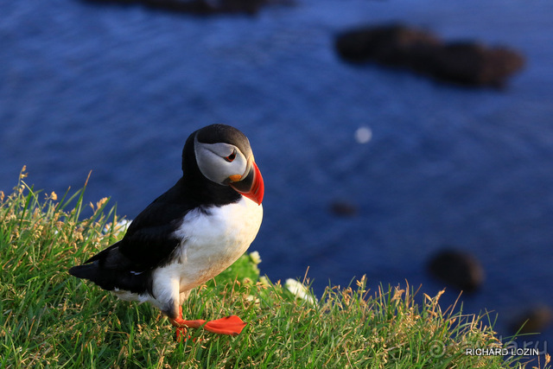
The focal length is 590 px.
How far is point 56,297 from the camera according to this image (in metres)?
4.09

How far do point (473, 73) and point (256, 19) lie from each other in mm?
10181

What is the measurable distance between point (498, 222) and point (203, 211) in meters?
17.1

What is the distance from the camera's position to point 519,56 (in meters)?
24.5

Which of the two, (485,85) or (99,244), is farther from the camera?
(485,85)

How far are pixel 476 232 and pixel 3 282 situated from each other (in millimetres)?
16499

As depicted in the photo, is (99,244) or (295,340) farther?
(99,244)

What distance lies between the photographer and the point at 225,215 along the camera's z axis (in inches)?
139

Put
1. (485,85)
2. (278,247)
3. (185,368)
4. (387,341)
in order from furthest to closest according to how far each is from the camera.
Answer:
1. (485,85)
2. (278,247)
3. (387,341)
4. (185,368)

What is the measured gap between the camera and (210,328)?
369cm

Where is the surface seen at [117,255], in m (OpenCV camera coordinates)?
(-1.06, 0.47, 3.91)

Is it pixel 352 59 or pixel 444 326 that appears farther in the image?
pixel 352 59

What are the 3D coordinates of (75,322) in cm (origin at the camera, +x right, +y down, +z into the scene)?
(-132, 91, 386)

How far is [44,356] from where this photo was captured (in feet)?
11.6

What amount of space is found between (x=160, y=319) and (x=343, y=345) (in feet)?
4.14

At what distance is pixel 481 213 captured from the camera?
19219 mm

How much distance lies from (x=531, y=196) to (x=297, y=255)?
8.50 m

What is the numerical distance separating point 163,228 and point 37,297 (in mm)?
1184

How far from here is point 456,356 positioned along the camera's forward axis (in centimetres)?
409

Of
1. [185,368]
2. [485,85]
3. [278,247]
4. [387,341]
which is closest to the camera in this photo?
[185,368]

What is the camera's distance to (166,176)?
19.2 m

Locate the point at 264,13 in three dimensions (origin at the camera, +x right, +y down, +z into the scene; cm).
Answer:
(-55, -807, 2773)

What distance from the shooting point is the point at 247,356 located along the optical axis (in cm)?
372
